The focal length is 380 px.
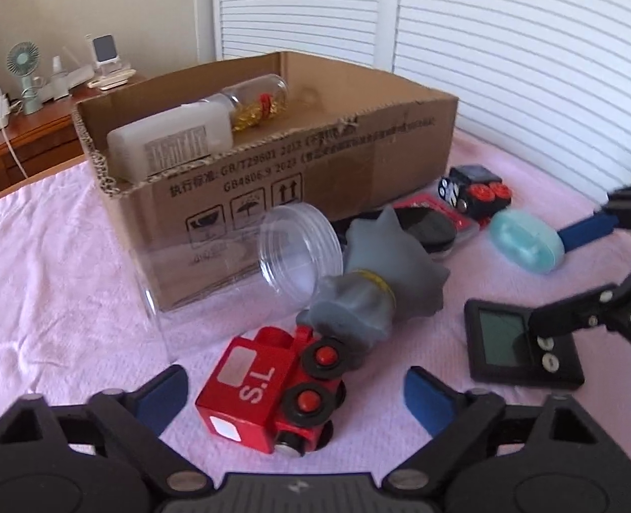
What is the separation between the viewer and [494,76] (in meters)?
0.511

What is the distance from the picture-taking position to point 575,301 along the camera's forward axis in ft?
0.497

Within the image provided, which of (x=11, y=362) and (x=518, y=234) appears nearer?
(x=11, y=362)

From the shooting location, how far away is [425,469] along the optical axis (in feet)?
0.200

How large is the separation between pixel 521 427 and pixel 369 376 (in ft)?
0.309

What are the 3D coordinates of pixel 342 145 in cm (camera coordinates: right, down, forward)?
(1.6, -6.3, 20.9)

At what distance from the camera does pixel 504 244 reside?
239 millimetres

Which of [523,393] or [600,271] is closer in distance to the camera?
[523,393]

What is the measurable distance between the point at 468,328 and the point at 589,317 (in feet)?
0.215

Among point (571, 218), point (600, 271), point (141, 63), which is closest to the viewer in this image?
point (600, 271)

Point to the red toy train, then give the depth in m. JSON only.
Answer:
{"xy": [271, 396], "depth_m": 0.129}

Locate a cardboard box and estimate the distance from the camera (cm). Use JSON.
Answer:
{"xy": [281, 143], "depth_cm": 18.0}

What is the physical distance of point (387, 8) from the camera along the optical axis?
59.3 cm

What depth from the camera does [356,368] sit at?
17.0cm

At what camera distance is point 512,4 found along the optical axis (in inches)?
16.56

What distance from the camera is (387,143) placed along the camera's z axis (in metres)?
0.233

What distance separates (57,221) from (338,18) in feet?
2.454

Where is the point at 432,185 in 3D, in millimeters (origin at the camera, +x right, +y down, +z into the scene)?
(97, -60, 299)

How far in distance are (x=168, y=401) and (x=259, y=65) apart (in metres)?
0.393
